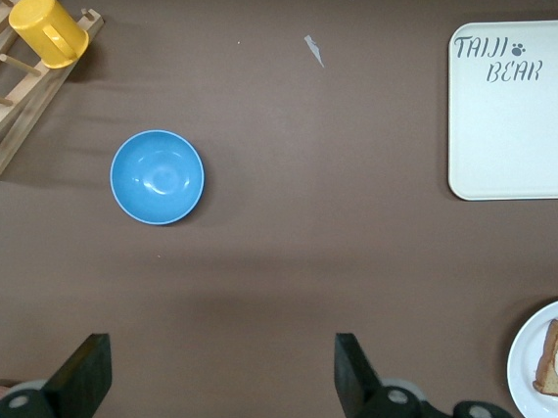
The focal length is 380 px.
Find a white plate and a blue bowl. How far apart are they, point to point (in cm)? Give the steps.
White plate: at (502, 62), depth ≈ 56.1 cm
Blue bowl: at (157, 171), depth ≈ 57.3 cm
Offset across the image ≈ 54.3 cm
Depth offset = 57.3 − 56.1 = 1.2 cm
Distance = √(offset across the image² + depth offset²) = √(54.3² + 1.2²) = 54.3 cm
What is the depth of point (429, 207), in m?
0.575
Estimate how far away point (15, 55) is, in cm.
57.6
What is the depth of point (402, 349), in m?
0.585
